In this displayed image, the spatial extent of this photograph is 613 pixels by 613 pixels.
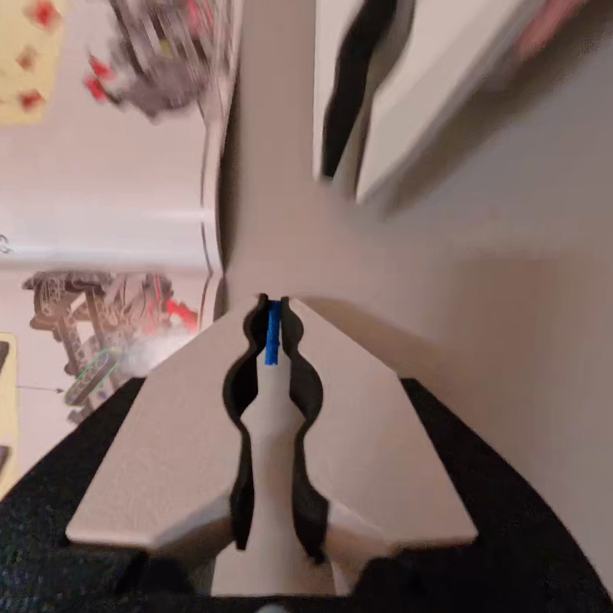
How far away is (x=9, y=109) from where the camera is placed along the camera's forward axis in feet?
0.62

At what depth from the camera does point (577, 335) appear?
17.3 cm

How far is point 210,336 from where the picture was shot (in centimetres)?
11.0

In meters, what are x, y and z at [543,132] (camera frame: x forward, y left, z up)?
(0.184, -0.093, 0.067)

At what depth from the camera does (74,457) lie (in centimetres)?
7.2

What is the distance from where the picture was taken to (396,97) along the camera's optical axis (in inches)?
4.87

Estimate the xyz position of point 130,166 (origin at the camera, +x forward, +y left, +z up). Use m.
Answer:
(0.175, 0.075, 0.056)

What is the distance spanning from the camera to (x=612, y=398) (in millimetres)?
168

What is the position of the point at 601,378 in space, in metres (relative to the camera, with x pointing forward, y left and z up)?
(0.170, -0.112, -0.030)

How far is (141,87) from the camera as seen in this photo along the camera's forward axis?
190 millimetres

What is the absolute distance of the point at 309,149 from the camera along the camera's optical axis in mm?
190

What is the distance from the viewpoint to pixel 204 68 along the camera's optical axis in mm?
193
